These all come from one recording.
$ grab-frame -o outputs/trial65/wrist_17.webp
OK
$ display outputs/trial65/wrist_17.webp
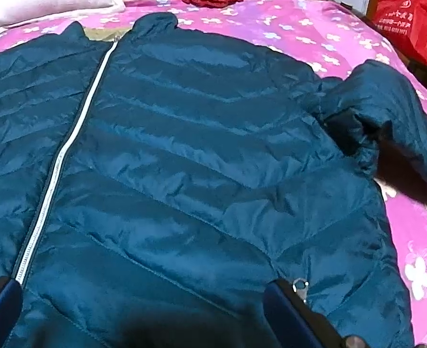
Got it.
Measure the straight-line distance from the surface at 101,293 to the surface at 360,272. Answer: About 16 cm, straight-line.
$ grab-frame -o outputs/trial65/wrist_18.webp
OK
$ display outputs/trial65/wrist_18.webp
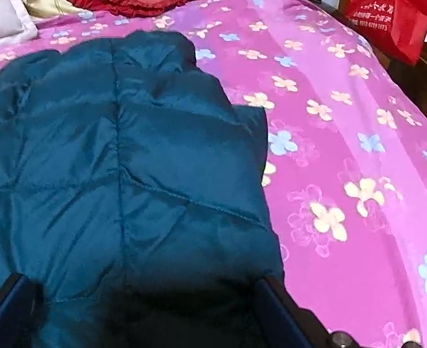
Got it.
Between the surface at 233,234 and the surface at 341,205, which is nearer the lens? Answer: The surface at 233,234 sits closer.
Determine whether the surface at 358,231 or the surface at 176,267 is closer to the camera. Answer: The surface at 176,267 is closest.
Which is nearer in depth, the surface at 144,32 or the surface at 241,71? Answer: The surface at 144,32 is closer to the camera.
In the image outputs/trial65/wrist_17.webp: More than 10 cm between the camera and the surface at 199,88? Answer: Yep
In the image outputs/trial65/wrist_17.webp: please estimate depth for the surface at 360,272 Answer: The depth is 17 cm.
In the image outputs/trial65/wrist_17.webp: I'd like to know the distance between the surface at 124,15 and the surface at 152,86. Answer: Approximately 38 cm.
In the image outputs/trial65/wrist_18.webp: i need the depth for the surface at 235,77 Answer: Estimated at 37 cm.
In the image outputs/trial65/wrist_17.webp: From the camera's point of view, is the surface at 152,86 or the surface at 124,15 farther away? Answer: Farther: the surface at 124,15
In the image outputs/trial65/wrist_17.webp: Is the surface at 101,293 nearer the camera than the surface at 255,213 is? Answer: Yep
